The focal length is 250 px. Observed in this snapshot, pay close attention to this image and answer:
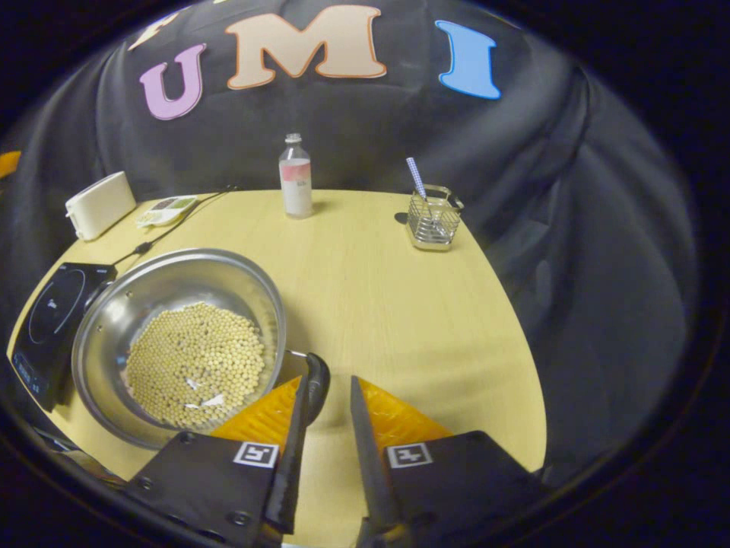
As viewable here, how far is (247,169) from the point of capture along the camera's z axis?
58.5 centimetres

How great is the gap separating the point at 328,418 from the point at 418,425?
0.522 feet

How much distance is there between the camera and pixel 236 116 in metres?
0.46

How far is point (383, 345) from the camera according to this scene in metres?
0.29

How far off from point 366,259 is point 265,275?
0.21 m

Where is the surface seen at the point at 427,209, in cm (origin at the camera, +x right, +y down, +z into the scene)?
(11.7, -13.2, 42.2)

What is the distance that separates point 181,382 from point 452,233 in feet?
1.70

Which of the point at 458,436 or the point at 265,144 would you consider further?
the point at 265,144

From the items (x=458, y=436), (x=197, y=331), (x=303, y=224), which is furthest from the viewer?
(x=303, y=224)

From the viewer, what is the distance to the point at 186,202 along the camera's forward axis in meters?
0.52

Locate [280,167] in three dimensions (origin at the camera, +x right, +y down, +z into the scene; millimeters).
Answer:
(-166, -253, 438)

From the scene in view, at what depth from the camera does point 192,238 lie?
416mm

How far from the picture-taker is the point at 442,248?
0.46m

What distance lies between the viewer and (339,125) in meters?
0.52

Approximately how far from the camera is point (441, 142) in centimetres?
55.7

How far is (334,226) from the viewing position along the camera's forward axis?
0.50 m

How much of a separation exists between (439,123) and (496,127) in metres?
0.18

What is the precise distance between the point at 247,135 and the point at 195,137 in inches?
7.23

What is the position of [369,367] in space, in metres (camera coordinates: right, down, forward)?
(0.008, 0.121, 0.260)

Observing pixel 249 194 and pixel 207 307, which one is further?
pixel 249 194

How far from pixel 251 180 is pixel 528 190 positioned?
889 millimetres

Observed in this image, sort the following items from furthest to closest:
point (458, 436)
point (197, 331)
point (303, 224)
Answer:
1. point (303, 224)
2. point (197, 331)
3. point (458, 436)

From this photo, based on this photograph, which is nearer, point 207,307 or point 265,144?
point 207,307
